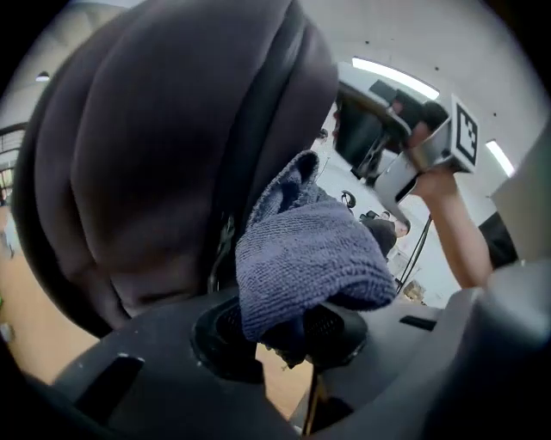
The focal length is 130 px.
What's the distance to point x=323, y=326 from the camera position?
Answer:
approximately 6.2 cm
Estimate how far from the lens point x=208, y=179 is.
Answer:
approximately 12.7 cm
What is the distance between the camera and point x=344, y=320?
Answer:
approximately 5.4 cm
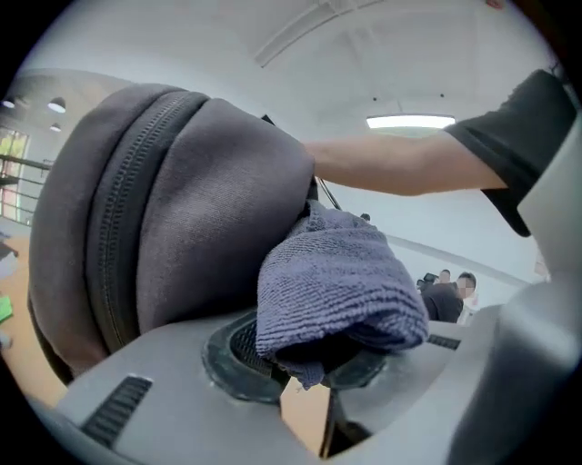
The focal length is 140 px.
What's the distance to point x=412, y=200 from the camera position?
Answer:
approximately 225.3 cm
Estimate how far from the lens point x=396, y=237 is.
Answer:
approximately 245.6 cm
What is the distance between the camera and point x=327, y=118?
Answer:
approximately 228.2 cm
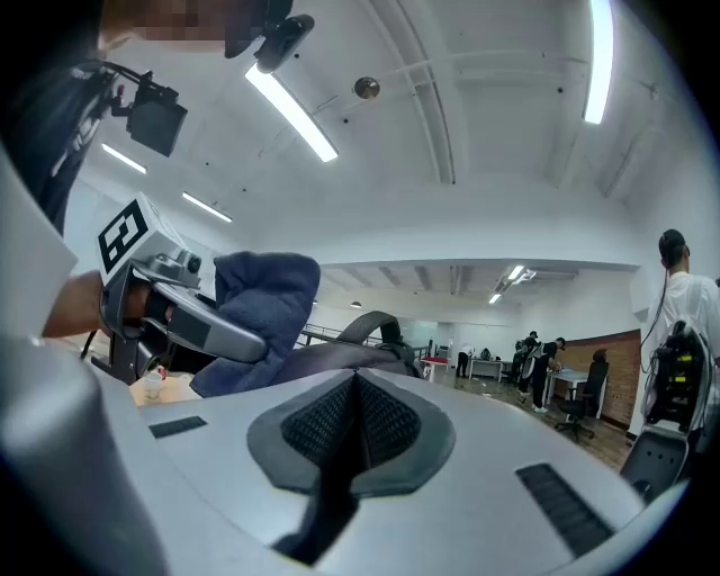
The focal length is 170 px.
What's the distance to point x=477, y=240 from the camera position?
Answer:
approximately 175.9 cm
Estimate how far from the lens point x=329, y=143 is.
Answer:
approximately 142.1 cm
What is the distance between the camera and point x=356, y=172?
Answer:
approximately 253.1 cm
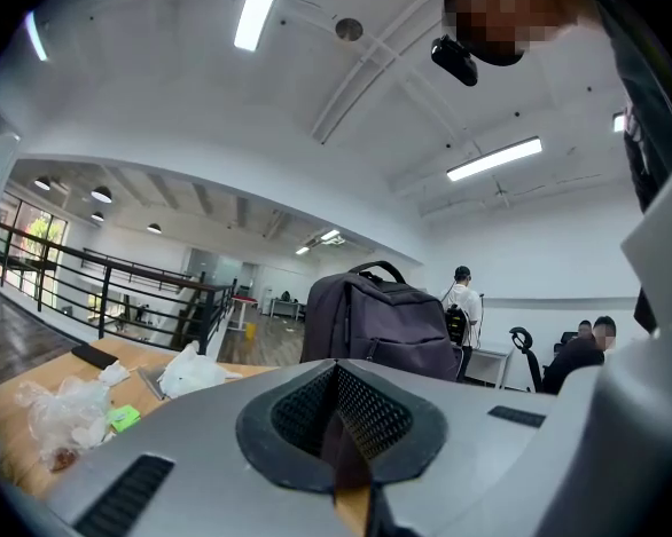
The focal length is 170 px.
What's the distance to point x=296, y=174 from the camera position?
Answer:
approximately 217.7 cm
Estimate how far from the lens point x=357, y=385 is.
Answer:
approximately 7.8 cm
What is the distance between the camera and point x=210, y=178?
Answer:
approximately 162.3 cm
